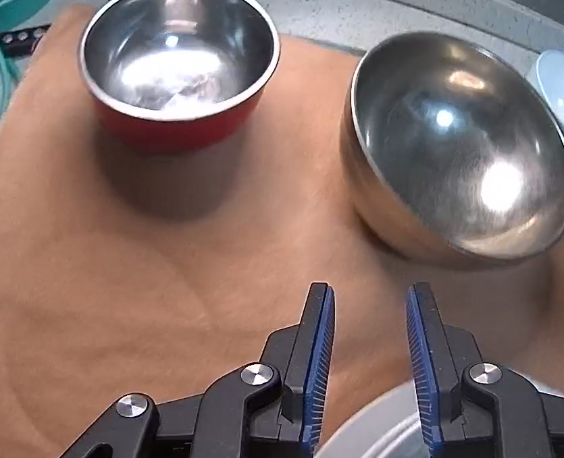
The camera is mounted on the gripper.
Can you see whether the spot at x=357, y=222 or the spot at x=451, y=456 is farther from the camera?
the spot at x=357, y=222
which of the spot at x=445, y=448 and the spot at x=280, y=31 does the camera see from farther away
the spot at x=280, y=31
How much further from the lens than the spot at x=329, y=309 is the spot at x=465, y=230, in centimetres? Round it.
about 11 centimetres
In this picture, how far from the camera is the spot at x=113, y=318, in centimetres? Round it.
about 20 centimetres
